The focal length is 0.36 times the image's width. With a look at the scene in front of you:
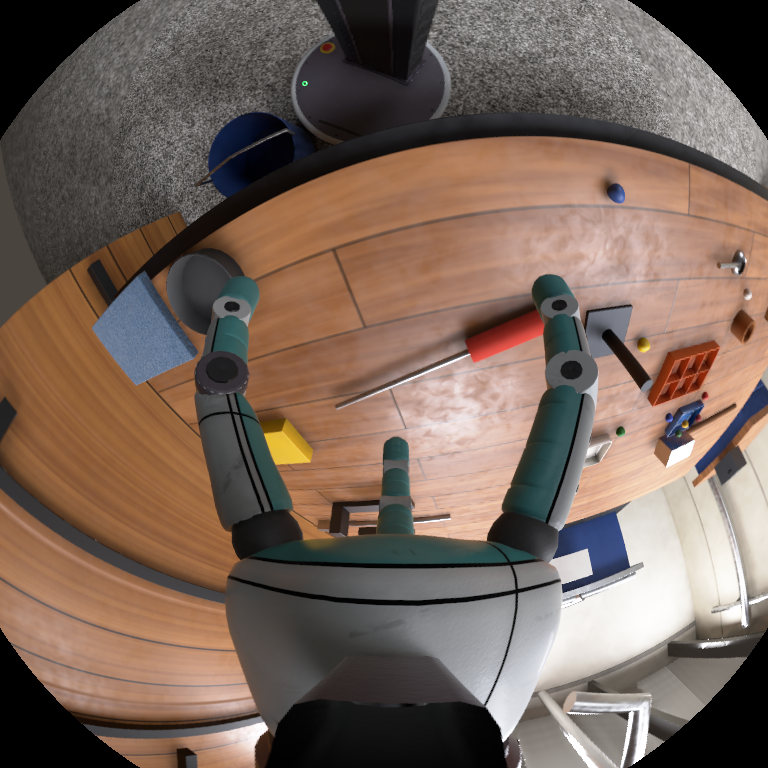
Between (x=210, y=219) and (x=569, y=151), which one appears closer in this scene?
(x=569, y=151)

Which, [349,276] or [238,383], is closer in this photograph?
[238,383]

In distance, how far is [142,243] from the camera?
0.73 metres

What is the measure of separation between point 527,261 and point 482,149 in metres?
0.15

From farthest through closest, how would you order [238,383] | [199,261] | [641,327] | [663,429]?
[663,429] → [641,327] → [199,261] → [238,383]

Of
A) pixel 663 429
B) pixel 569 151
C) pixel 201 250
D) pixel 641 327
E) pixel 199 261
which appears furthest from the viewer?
pixel 663 429

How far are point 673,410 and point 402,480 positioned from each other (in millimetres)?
925

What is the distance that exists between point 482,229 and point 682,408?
0.84 meters

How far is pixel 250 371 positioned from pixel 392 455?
38.2cm

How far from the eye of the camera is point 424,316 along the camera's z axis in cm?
36.1

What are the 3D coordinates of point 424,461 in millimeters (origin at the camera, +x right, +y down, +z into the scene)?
(95, 182, 623)

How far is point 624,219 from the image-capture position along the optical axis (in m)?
0.22

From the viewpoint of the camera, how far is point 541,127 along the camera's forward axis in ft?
0.66

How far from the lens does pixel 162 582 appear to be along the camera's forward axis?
536 mm

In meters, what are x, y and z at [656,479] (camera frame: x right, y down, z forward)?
(1.436, 0.503, 0.867)

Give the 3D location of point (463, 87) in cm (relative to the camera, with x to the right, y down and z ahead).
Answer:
(30.9, -115.1, 57.8)

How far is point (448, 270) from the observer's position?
12.31 inches

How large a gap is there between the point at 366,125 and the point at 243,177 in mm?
582

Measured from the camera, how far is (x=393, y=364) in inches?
16.62

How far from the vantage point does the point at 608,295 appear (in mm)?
305

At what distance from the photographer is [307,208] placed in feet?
0.86

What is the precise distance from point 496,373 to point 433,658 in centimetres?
44.7

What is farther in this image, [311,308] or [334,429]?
[334,429]
